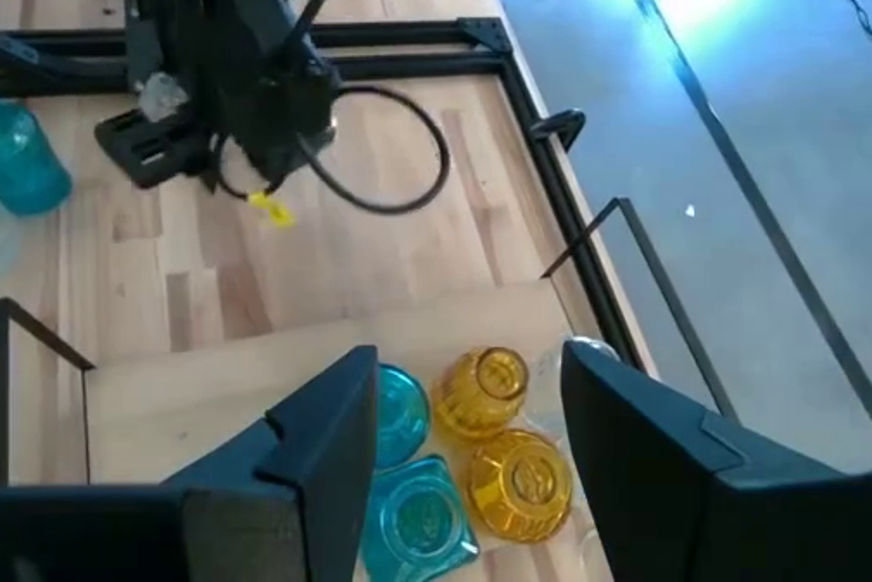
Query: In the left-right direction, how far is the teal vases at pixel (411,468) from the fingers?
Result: Left by 1.6 cm.
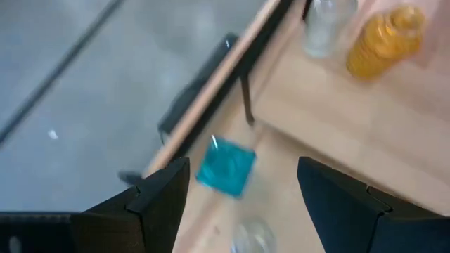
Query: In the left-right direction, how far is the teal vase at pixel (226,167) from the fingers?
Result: Left by 1.0 cm.
